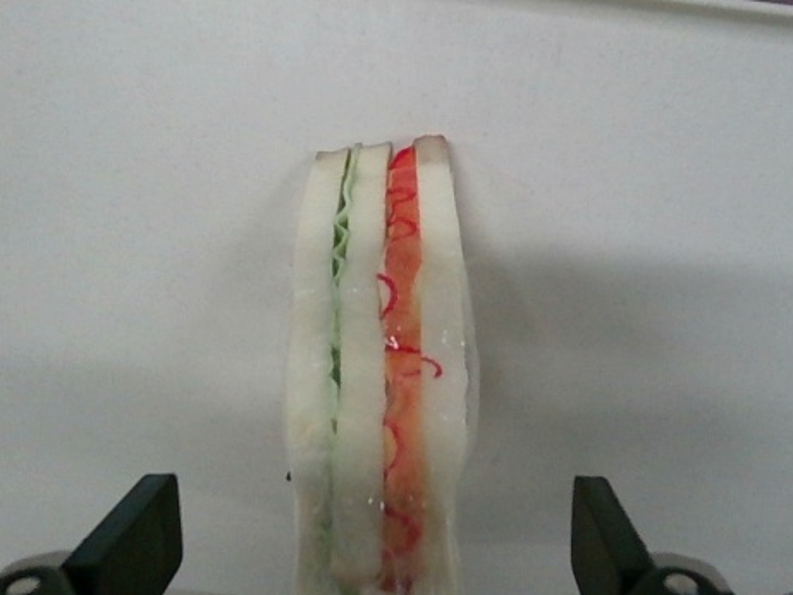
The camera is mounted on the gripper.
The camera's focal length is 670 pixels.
Input: What distance is the tray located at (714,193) from the camera at?
[1] 5 centimeters [2] 23 centimeters [3] 2 centimeters [4] 11 centimeters
Output: 2
Input: how far left-right is the tray relative to the hand
[1] left 11 centimeters [2] right 11 centimeters
Output: 2
